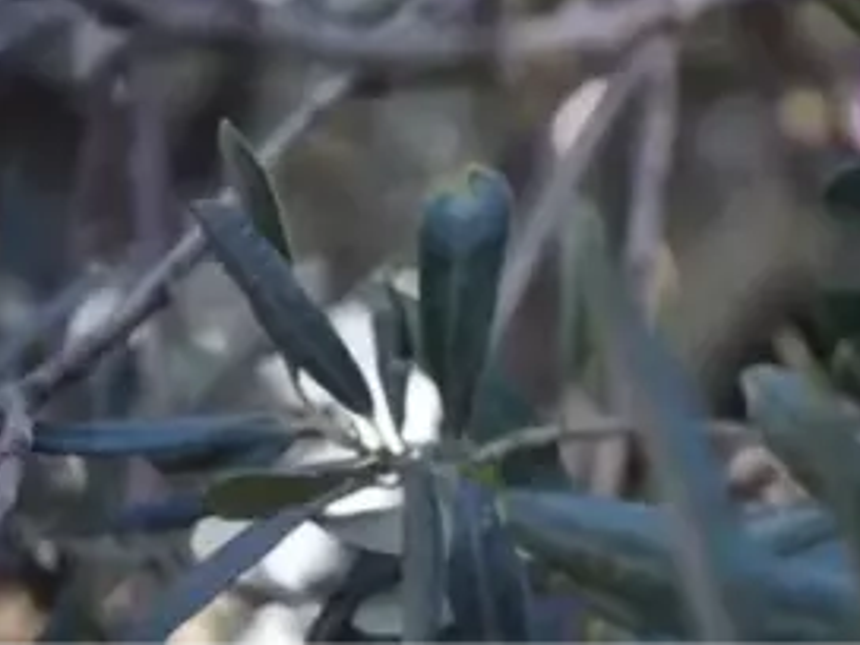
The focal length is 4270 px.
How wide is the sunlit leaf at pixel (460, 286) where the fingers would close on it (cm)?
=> 0.9 centimeters.
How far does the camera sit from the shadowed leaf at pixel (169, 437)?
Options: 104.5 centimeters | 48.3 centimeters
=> 48.3 centimeters
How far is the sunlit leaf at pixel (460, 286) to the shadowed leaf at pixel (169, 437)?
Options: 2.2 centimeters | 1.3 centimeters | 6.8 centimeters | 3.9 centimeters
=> 3.9 centimeters
